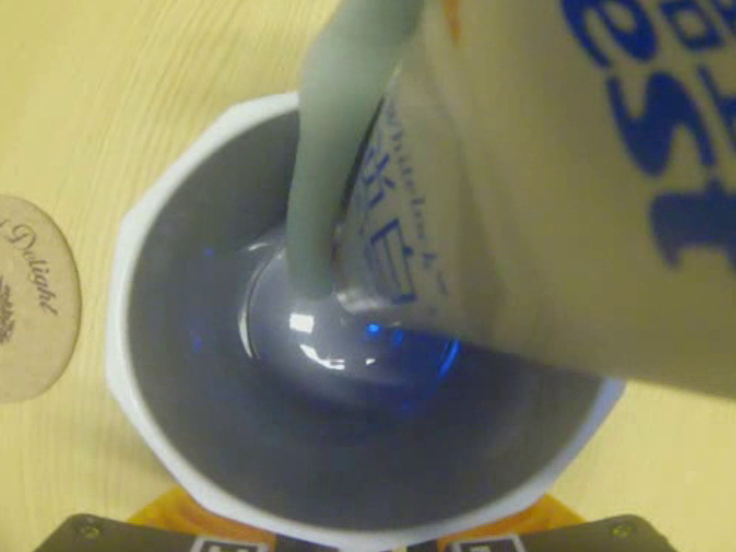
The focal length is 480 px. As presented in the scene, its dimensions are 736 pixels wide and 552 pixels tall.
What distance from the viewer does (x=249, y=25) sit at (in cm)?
16.2

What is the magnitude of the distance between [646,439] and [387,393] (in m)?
0.111

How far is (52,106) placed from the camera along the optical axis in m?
0.152

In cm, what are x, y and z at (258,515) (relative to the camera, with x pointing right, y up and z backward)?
(-1.9, -4.9, -7.3)

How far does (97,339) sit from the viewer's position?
14.7cm

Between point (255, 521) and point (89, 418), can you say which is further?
point (89, 418)

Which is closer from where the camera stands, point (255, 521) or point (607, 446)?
point (255, 521)

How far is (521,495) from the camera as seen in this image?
0.075 metres

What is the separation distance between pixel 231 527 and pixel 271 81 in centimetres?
16.3

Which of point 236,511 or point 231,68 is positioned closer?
point 236,511

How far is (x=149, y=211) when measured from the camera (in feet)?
0.229

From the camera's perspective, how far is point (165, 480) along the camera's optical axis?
5.68 inches

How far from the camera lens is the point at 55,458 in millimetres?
140

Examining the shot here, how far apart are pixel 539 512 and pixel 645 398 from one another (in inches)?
4.04

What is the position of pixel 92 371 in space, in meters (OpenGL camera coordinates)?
(-0.097, -0.042, -0.146)

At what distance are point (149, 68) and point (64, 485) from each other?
0.193m

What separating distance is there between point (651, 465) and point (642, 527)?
0.109 m

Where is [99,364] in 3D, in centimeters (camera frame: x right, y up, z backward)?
(-9.4, -3.9, -14.6)

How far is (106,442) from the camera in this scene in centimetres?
14.4

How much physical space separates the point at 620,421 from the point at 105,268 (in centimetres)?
20.0

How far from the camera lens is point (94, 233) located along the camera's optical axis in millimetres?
150
